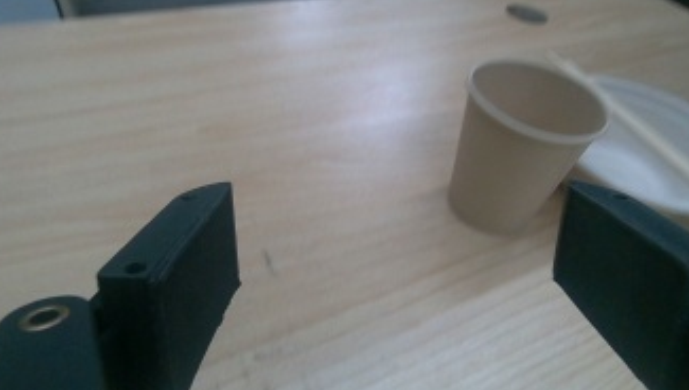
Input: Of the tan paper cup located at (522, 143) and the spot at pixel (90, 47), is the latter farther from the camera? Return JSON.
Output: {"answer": true}
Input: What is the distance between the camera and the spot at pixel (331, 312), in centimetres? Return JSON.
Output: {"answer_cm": 23.2}
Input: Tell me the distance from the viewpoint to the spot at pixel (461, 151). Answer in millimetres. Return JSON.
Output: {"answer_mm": 253}
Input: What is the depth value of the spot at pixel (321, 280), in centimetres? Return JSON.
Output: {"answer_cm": 24.4}
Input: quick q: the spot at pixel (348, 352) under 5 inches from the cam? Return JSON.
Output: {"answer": false}
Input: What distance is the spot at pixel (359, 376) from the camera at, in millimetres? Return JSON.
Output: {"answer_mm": 211}
